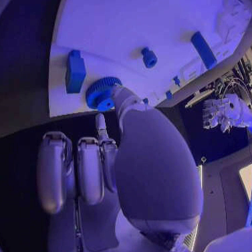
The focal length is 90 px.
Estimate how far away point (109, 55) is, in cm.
6.9
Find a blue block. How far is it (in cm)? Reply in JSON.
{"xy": [75, 71], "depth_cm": 5.4}
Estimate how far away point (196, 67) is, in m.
0.153
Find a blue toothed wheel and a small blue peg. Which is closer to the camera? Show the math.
Blue toothed wheel: at (103, 92), depth ≈ 11.5 cm
Small blue peg: at (148, 57), depth ≈ 7.1 cm
Comparison: 7.1 < 11.5
Closer: small blue peg
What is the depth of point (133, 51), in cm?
7.3
